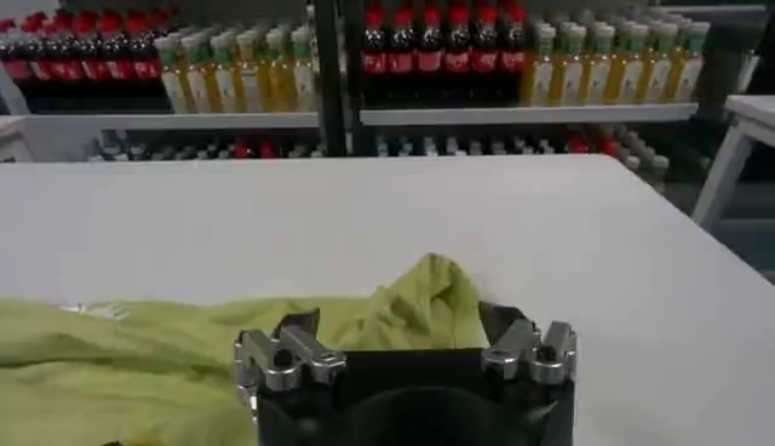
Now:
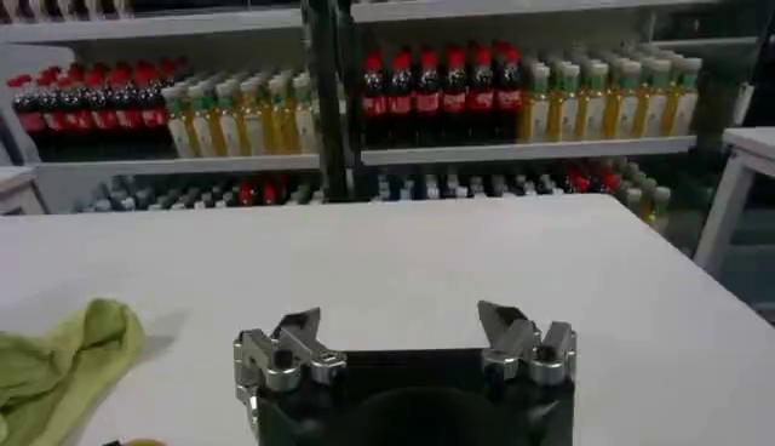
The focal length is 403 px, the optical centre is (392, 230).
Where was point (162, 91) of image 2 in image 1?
[155, 42]
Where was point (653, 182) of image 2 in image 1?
[652, 151]
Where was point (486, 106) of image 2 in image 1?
[489, 67]
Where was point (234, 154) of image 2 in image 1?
[230, 110]
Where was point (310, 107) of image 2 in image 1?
[309, 63]
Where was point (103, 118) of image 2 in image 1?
[93, 68]
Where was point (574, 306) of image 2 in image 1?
[572, 258]
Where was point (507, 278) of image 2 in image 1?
[508, 231]
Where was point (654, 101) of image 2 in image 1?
[659, 66]
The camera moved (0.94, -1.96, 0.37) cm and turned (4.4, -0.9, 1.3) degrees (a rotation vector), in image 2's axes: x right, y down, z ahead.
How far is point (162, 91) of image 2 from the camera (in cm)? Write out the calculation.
Same point in image 1: (155, 42)
Lens distortion: small
Without the rotation = (155, 42) rotated by (-4.4, 0.9, -1.3) degrees = (167, 85)
Disparity in y = 85 - 91 = -6 px, too small to triangulate
Estimated depth ≈ 107.8 cm
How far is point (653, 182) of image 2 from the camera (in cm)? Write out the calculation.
Same point in image 1: (652, 151)
Lens distortion: small
Without the rotation = (652, 151) rotated by (-4.4, 0.9, -1.3) degrees = (656, 176)
Disparity in y = 176 - 182 = -6 px, too small to triangulate
Estimated depth ≈ 115.9 cm
